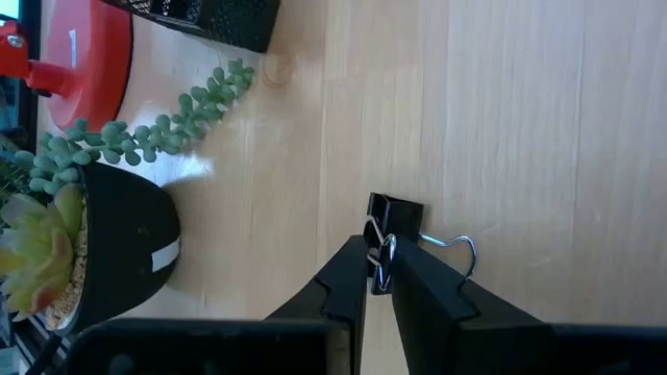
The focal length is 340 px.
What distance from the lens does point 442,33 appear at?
0.12m

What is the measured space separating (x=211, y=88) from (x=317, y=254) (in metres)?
0.11

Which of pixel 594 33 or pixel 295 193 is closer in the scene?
pixel 594 33

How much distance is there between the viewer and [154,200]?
0.679ft

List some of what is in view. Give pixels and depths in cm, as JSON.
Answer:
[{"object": "potted plant", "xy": [94, 250], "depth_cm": 16.6}]

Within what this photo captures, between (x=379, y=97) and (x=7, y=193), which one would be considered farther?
(x=7, y=193)

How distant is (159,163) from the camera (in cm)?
24.2

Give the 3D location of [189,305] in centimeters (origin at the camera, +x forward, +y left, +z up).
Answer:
(21.3, 9.4, -7.3)

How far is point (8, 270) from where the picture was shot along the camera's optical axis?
0.15m

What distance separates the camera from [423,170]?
122 millimetres

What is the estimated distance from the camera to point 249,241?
0.588ft

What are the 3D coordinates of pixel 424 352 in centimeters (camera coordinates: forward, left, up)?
(6.9, -1.8, -3.3)

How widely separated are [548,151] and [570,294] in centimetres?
4.1

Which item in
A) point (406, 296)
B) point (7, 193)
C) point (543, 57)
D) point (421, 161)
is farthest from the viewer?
point (7, 193)

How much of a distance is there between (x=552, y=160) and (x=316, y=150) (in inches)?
3.61

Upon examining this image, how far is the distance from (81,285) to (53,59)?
0.911ft

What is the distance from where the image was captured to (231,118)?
0.19 metres

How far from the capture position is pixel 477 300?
6.3 cm
